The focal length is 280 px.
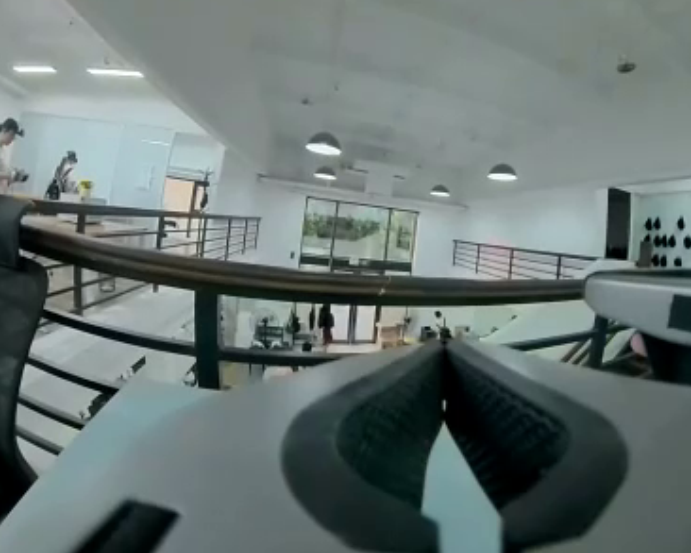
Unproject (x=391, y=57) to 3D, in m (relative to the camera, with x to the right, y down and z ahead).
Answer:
(0.477, -3.032, 3.203)

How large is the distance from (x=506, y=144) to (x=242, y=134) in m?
5.24

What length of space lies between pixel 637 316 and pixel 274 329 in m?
8.12

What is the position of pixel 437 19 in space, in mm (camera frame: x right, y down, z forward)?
(856, -2872, 2251)

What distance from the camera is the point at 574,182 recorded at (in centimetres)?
357.9

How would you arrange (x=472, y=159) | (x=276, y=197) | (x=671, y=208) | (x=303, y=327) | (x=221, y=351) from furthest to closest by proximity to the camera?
(x=303, y=327) → (x=276, y=197) → (x=472, y=159) → (x=671, y=208) → (x=221, y=351)

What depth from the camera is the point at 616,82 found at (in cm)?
206.0

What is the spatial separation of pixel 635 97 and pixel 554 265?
3.37 meters

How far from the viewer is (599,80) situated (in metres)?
2.18

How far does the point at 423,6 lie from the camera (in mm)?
2110

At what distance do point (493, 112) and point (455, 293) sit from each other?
15.227ft

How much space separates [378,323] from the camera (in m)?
8.96

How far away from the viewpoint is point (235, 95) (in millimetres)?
3780

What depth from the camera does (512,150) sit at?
16.281 ft

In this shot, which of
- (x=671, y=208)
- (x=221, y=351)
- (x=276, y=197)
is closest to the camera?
(x=221, y=351)

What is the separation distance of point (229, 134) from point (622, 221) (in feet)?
23.10

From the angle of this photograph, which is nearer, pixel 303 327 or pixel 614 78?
pixel 614 78

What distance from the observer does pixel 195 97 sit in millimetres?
2888

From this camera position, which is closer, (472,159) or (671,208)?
(671,208)

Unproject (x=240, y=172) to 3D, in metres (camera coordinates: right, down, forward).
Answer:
(-2.280, -2.052, 5.847)

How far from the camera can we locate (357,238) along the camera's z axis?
7.69 metres

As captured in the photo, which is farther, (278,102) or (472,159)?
(472,159)

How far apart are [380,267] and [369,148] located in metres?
3.20
